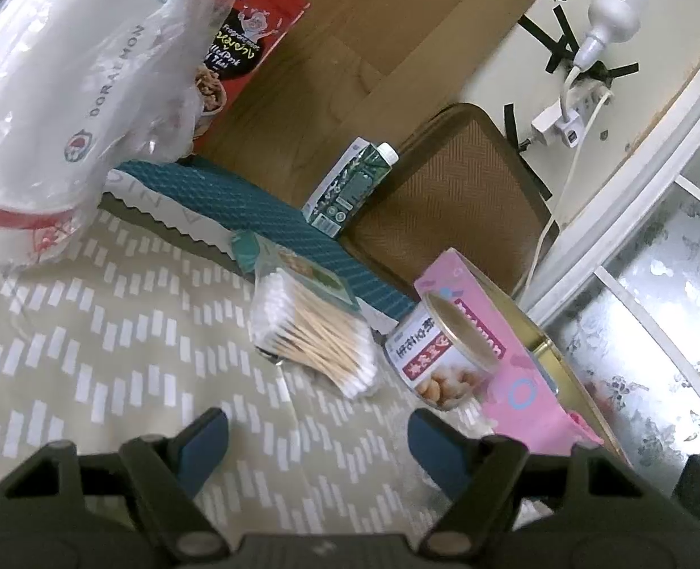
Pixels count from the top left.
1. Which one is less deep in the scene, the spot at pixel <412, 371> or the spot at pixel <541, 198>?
The spot at pixel <412, 371>
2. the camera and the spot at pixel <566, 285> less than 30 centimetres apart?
No
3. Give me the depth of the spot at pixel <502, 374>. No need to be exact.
36 centimetres
